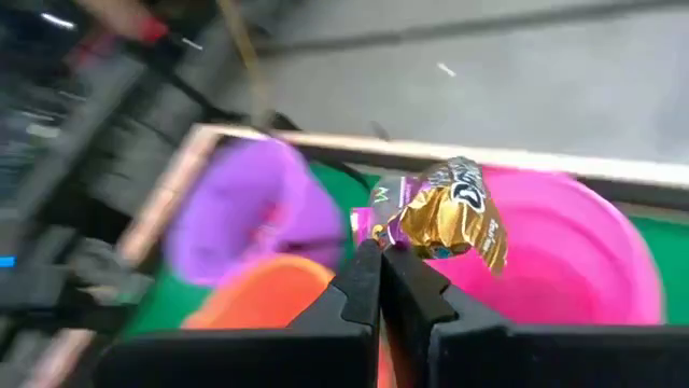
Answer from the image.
Operator: If I'm looking through this camera, how far away is point (251, 51) in metres? Leave out the unit.
Robot: 3.02
Operator: Tell me the distance from the camera to the gold-and-purple candy at (444, 211). Use metres. Leave out the unit.
Robot: 0.10
Operator: I'm wondering how far the gold-and-purple candy at (444, 211) is from point (297, 112). Use metres. Leave out the unit.
Robot: 2.20
Operator: Point (184, 219) is less than 0.2 metres from camera, true?
Robot: No.
Operator: Say the depth of point (643, 28). Use metres. Leave out the unit.
Robot: 1.32
Operator: Where along the depth axis is point (447, 27), counting from the camera in metres? Leave out the unit.
Robot: 1.89
Operator: Which one is closer to the lens, point (624, 111) or point (297, 112), in this image?
Robot: point (624, 111)
Operator: Length of the straight line joining point (371, 183) and point (184, 219) in metres? Leave out the unit.
Robot: 0.24
